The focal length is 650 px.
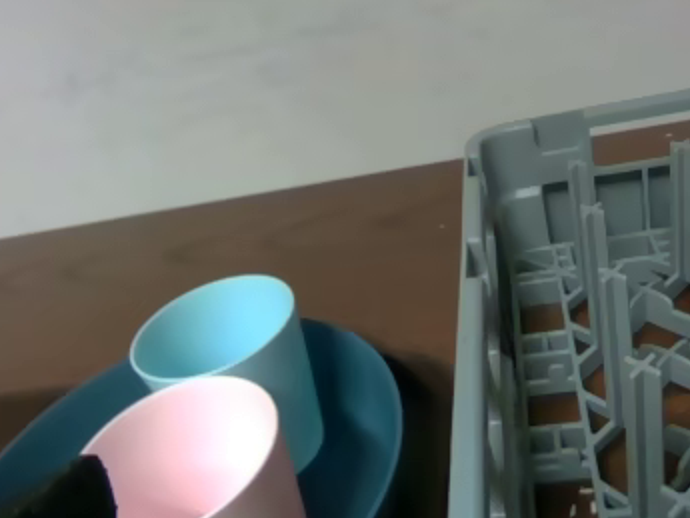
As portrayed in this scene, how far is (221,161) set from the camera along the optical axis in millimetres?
641

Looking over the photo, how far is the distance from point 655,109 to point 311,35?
310mm

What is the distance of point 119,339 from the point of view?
0.488 meters

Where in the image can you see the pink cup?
(209, 487)

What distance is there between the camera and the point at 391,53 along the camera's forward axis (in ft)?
1.817

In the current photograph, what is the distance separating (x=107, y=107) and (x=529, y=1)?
1.292 feet

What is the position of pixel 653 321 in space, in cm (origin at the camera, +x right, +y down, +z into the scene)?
(16.8, 3.4, 33.7)

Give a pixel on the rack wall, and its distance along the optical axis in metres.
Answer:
[479,377], 0.198 metres

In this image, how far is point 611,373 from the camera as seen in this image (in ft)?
0.892

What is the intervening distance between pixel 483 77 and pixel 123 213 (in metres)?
0.390

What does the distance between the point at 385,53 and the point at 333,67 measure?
0.156 ft

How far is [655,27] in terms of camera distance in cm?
49.9

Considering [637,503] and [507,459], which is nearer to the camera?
[507,459]

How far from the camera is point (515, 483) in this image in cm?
21.4

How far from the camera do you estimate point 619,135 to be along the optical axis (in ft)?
1.787

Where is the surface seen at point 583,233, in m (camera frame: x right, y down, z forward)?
(0.126, -0.014, 0.333)

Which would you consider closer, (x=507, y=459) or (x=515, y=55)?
(x=507, y=459)

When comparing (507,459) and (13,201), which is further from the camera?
(13,201)

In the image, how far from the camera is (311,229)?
0.559 m
